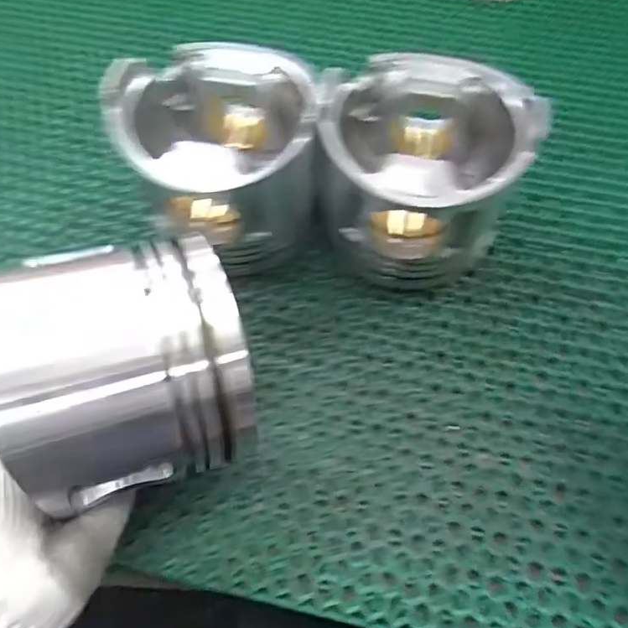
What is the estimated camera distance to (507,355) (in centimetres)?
31.1

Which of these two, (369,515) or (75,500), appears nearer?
(75,500)

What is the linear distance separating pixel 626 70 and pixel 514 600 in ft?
1.361

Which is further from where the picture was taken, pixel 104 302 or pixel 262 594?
pixel 262 594

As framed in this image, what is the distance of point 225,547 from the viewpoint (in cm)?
26.8

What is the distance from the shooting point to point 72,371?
0.625 feet

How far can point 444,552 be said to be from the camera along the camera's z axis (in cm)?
26.5

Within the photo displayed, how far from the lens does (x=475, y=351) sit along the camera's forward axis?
31.2 cm

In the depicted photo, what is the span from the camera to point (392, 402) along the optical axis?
30.0 cm

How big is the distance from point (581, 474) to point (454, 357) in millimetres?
91

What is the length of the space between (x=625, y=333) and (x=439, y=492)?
15.3 centimetres

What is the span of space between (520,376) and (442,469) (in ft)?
0.245

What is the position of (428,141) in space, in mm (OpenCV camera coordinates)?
(71, -108, 322)

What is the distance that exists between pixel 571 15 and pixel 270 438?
0.443 m

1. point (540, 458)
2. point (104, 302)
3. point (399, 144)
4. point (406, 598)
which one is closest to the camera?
point (104, 302)

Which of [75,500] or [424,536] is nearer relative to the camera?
[75,500]

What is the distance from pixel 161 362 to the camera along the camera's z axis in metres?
0.198

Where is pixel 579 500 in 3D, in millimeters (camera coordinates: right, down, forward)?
(141, 99, 274)

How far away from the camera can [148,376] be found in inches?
7.71

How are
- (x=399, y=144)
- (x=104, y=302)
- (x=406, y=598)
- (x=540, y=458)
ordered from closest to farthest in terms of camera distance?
(x=104, y=302)
(x=406, y=598)
(x=540, y=458)
(x=399, y=144)

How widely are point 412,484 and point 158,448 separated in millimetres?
139

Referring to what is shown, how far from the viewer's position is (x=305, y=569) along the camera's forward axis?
261 mm

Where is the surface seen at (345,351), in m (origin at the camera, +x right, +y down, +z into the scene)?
(0.019, 0.023, 0.314)
